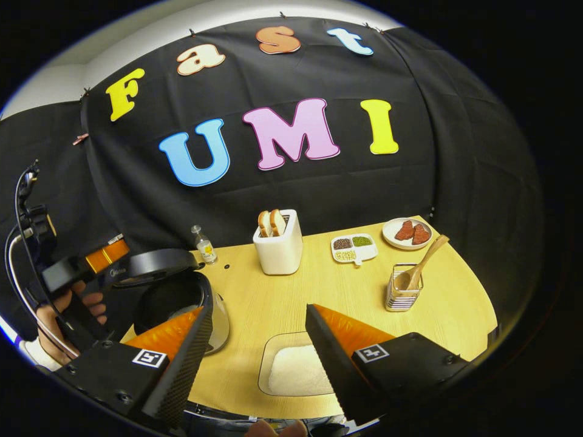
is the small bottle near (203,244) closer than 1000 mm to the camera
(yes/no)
Yes.
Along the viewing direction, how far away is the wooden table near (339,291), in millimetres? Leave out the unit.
523
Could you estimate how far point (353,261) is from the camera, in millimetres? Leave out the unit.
630
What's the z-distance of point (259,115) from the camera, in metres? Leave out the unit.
0.706
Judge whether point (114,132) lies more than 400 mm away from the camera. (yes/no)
Yes.
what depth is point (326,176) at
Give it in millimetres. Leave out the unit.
853
